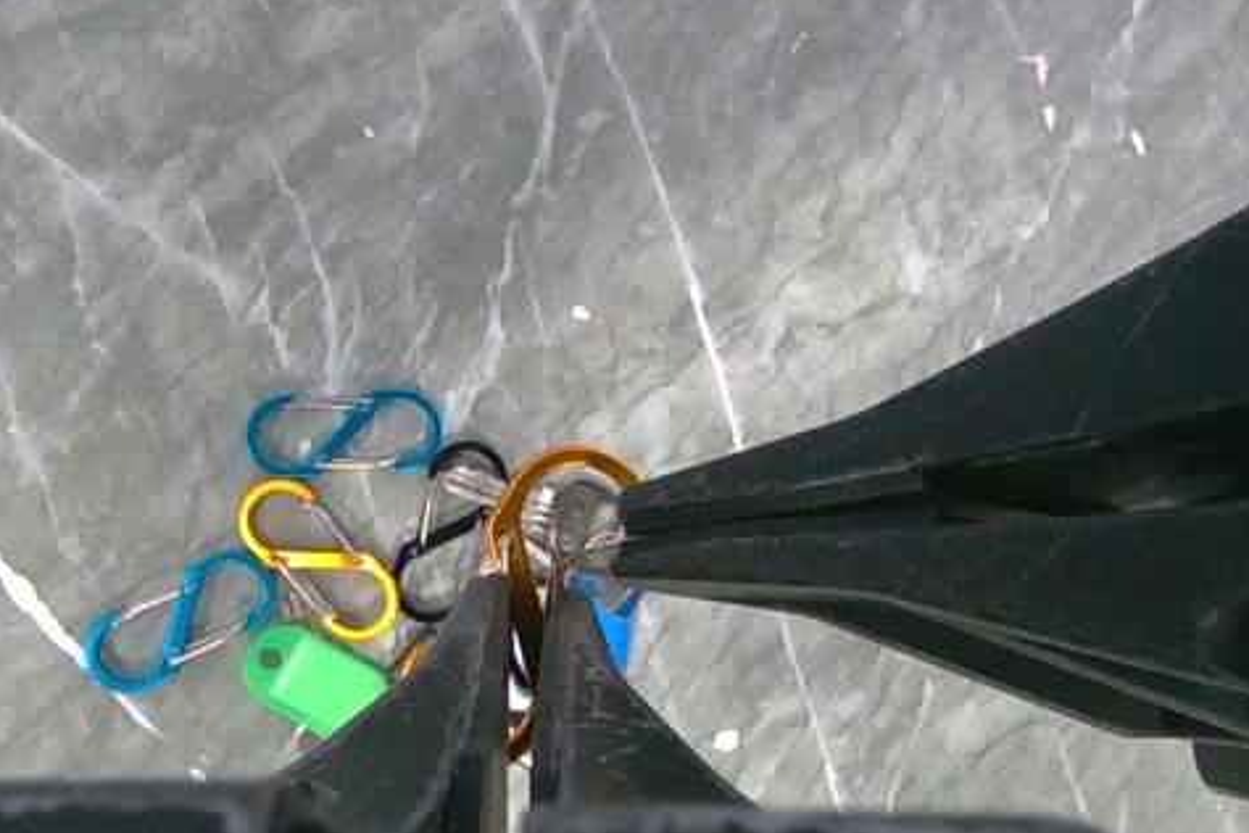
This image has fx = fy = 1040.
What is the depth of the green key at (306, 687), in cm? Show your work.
Physical size ≈ 2.2 cm
Edge pixels: (289, 719), (330, 645)
Apparent size = sqrt((330 - 289)^2 + (719 - 645)^2) = 85 px
Distance = focal length * physical size / apparent size = 1040 * 2.2 / 85 = 26.9 cm
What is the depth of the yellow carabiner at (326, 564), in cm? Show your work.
Physical size ≈ 5.2 cm
Edge pixels: (252, 490), (390, 628)
Apparent size = sqrt((390 - 252)^2 + (628 - 490)^2) = 195 px
Distance = focal length * physical size / apparent size = 1040 * 5.2 / 195 = 27.7 cm
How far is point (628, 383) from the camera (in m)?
0.295
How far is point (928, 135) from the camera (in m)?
0.310
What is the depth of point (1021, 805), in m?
0.322
